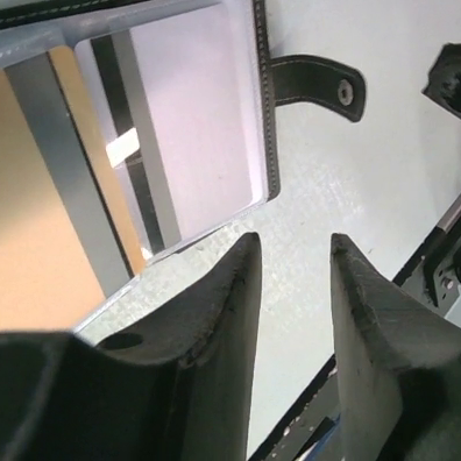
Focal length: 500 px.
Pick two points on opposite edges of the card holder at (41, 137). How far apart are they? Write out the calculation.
Actual size ≈ 9.5 cm
Edge pixels: (49, 1), (108, 295)
Apparent size = √((108 - 49)² + (295 - 1)²) = 300 px
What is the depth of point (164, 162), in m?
0.177
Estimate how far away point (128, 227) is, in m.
0.172
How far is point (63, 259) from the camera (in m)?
0.154
